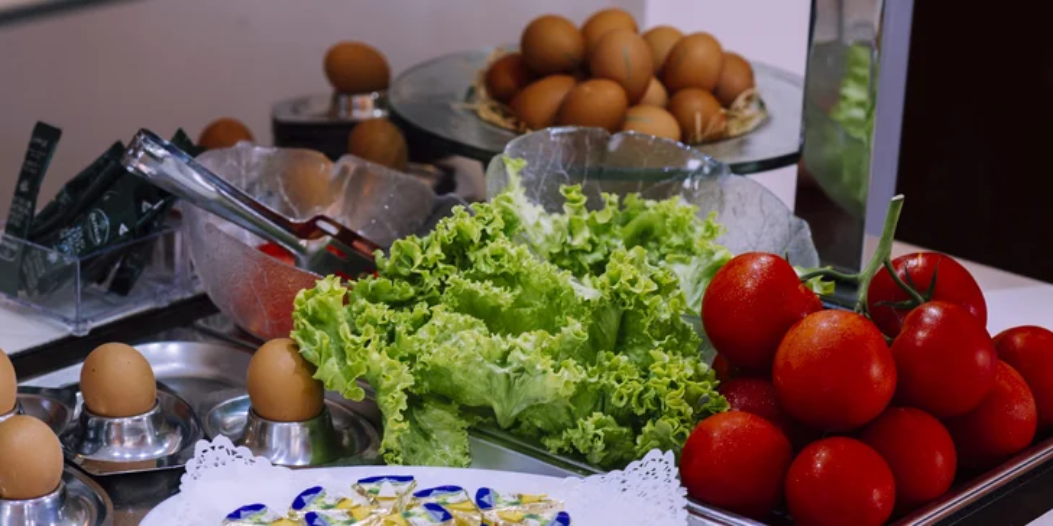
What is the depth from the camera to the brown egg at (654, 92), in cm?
184.3
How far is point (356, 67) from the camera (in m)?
2.21
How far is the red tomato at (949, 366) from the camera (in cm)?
96.0
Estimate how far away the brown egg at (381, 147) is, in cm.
185.8
